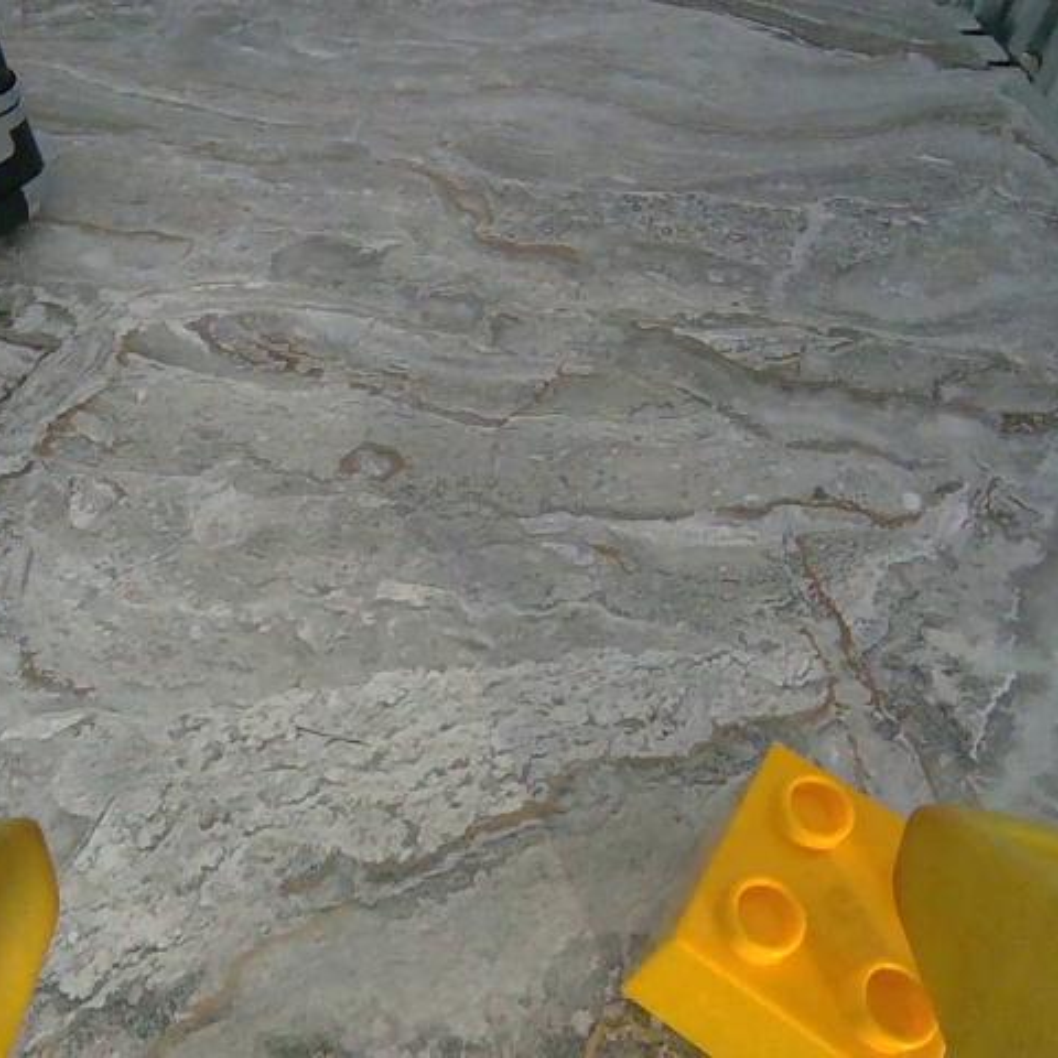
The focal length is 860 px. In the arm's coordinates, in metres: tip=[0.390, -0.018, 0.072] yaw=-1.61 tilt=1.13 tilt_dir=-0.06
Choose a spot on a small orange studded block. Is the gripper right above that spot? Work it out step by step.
Small orange studded block: pixel (785, 959)
Spot straight below the gripper: (467, 973)
Offset right in the image: about 0.035 m
Offset up in the image: about -0.008 m
Image right, in the arm's axes = (cos(yaw), sin(yaw)) = (cos(-1.61), sin(-1.61)) = (-0.039, -0.999)
Image up, in the arm's axes = (-sin(yaw), cos(yaw)) = (0.999, -0.039)
Move = offset right * image right + offset up * image up = 0.035 * (-0.039, -0.999) + (-0.008) * (0.999, -0.039) = (-0.009, -0.035) m
Goal = tip + move = (0.390, -0.018) + (-0.009, -0.035) = (0.381, -0.053) m
Distance to move = sqrt((-0.009)^2 + (-0.035)^2) = 0.036 m
Lined up (within 0.02 m)? 0.036 >= 0.02, so no
